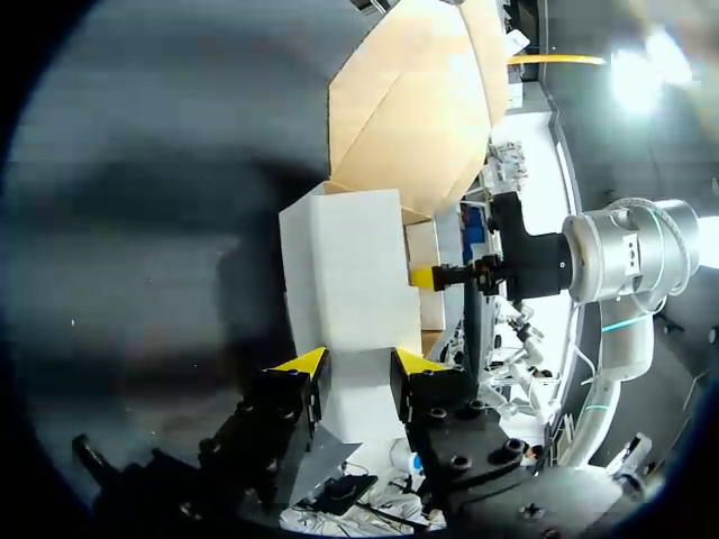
**Question:** How much distance separates the camera from the point at column 228, row 155? Use centimeters.
**Answer:** 10.6 centimetres.

**Question:** How far into the scene is the point at column 548, row 195, counting from the camera? Use centimeters.
**Answer:** 351.4 centimetres.

**Question:** What distance is the point at column 287, row 216 from the camera at? Use centimeters.
**Answer:** 12.6 centimetres.

**Question:** Of the point at column 248, row 343 and the point at column 545, row 261, which one is farther from the camera?
**Answer:** The point at column 545, row 261.

**Question:** Which one is closer up, the point at column 291, row 294 or the point at column 481, row 241?
**Answer:** The point at column 291, row 294.

